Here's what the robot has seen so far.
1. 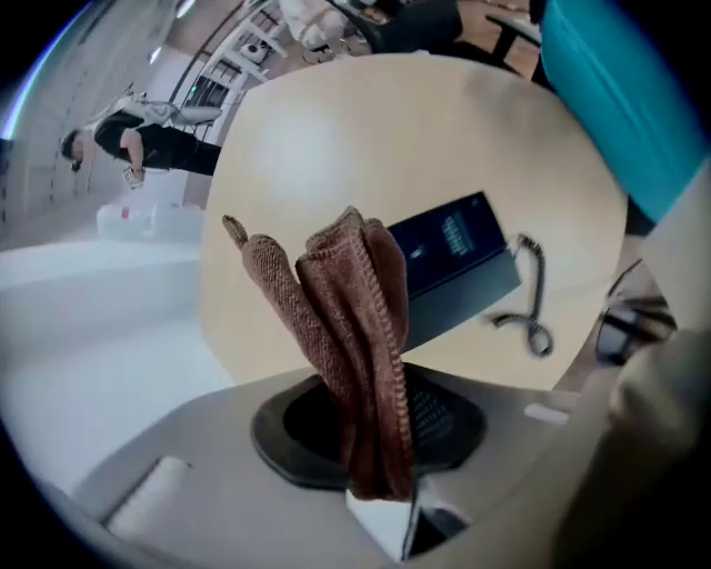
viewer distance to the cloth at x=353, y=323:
8.4cm
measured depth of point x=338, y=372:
8.1cm
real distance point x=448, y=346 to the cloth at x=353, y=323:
19.1cm
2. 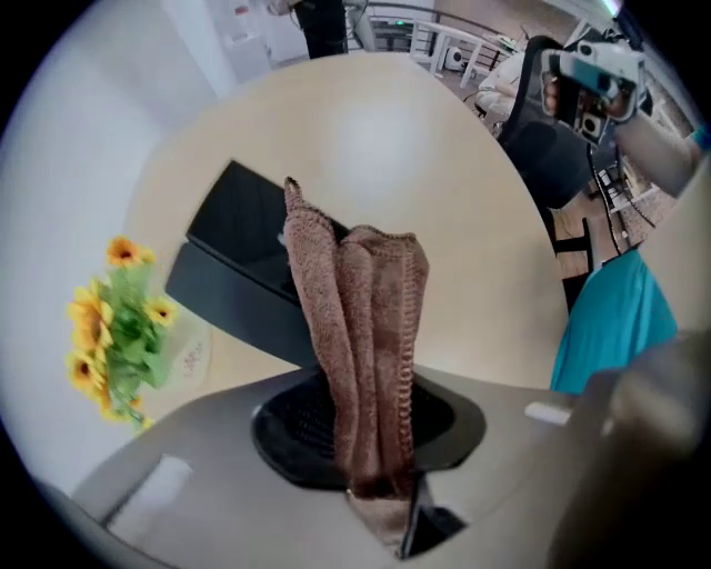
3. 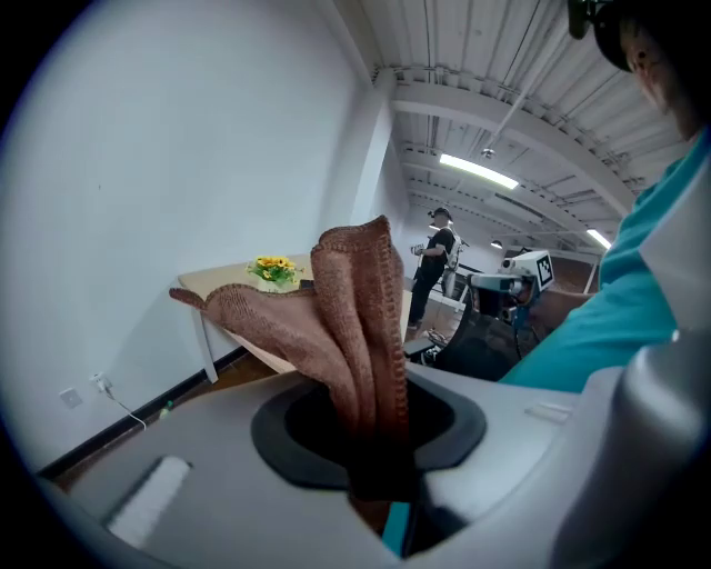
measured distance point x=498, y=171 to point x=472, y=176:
124.8cm
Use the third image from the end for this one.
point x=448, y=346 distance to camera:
20.8cm
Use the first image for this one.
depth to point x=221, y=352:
46.3cm
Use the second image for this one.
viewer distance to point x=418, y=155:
20.5cm
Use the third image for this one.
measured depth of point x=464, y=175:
248.6cm
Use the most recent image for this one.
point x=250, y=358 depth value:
100.5cm
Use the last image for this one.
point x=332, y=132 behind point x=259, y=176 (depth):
32.6cm
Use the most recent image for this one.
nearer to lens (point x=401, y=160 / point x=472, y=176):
point x=472, y=176
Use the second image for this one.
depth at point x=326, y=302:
7.4cm
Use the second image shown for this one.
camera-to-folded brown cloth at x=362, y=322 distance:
7.3cm
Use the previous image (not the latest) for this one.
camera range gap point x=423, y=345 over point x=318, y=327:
10.6cm
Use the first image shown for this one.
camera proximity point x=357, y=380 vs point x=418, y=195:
point x=357, y=380
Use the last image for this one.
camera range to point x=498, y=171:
137.7cm
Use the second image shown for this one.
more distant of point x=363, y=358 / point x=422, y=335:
point x=422, y=335
